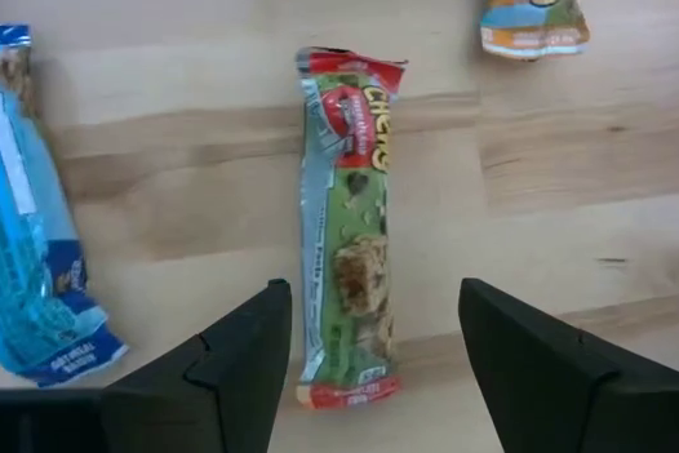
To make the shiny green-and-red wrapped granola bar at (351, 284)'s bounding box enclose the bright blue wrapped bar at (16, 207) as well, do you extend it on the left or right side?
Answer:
Left.
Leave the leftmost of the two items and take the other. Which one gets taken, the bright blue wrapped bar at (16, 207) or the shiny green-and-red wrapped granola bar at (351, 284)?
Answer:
The shiny green-and-red wrapped granola bar.
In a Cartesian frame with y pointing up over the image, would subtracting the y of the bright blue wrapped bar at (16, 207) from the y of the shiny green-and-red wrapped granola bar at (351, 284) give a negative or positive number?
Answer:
Negative.
